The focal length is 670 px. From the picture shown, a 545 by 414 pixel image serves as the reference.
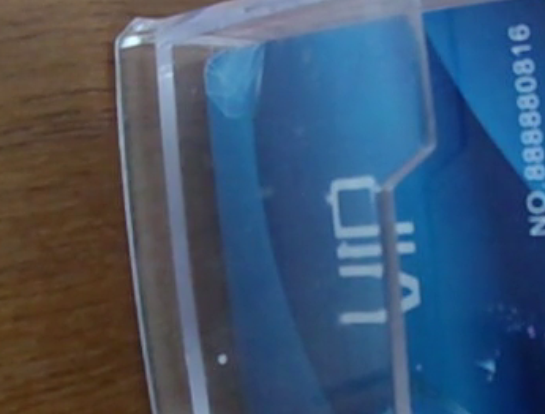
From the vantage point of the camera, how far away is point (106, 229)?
0.326ft

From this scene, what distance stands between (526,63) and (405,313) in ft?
0.11

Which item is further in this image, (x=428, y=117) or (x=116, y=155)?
(x=116, y=155)

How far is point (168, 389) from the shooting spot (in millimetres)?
101

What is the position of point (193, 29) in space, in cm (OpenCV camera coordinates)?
(-1.2, -2.7, 9.9)

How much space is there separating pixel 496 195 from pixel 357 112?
20 mm

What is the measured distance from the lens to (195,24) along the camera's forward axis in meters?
0.10

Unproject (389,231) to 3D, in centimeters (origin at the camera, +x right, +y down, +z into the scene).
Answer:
(1.4, 0.3, 7.9)

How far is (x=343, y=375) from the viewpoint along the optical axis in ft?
0.28

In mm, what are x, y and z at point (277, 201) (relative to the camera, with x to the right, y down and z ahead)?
(1, -1, 88)

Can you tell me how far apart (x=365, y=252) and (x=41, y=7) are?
0.195 feet

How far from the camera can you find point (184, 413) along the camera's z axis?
0.10m

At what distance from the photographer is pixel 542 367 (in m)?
0.07

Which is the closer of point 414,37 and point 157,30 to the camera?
point 414,37

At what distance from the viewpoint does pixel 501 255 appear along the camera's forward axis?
2.90 inches

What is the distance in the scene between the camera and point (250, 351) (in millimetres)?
94

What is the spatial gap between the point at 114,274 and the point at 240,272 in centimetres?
2.1

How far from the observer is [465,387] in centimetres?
7.7

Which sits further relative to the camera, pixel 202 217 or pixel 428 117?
pixel 202 217

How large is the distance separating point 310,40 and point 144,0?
1.37 inches

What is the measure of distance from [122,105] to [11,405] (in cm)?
4.8
